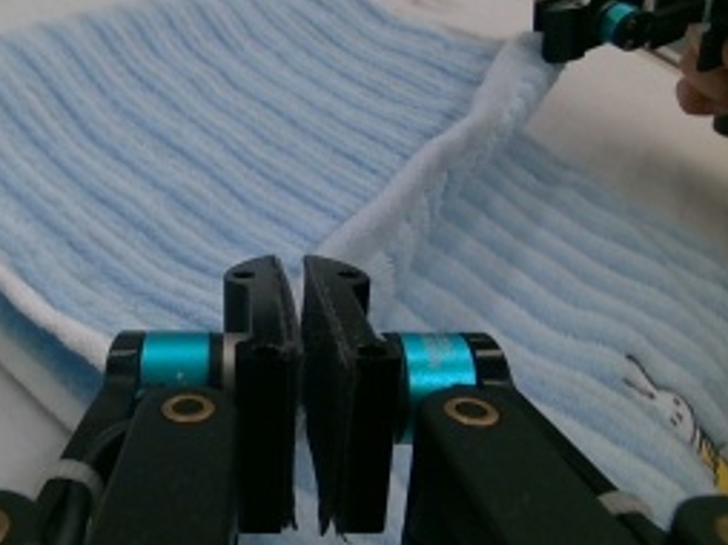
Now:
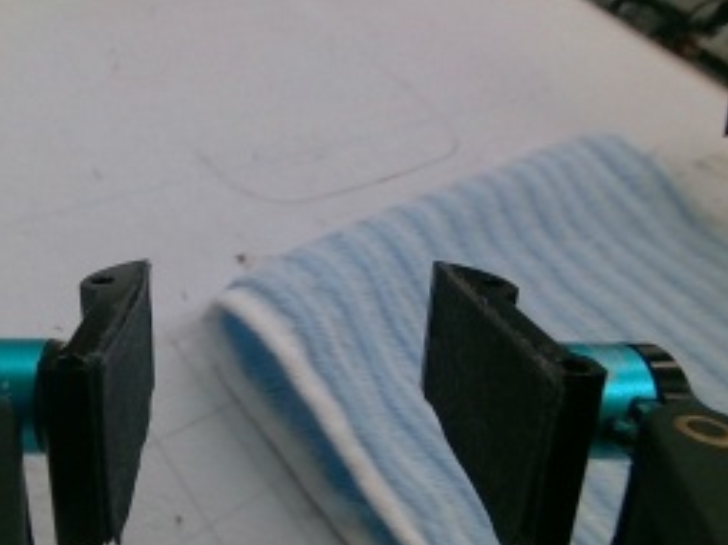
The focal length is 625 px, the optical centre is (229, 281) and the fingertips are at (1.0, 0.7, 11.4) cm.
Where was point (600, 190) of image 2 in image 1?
[283, 7]
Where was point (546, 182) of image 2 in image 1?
[220, 1]
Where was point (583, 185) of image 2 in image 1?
[263, 3]
